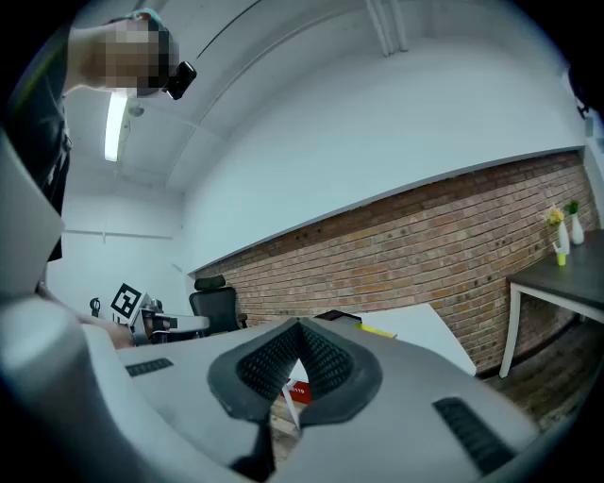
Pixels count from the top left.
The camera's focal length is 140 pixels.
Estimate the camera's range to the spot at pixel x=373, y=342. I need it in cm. 6.3 centimeters
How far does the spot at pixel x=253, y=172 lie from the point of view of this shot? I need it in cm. 121.3 centimeters
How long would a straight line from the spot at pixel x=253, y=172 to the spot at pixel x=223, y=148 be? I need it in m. 0.971 meters
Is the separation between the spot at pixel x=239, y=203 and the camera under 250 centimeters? yes
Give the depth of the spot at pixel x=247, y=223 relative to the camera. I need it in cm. 121.5 centimeters
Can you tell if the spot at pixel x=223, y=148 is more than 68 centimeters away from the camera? yes
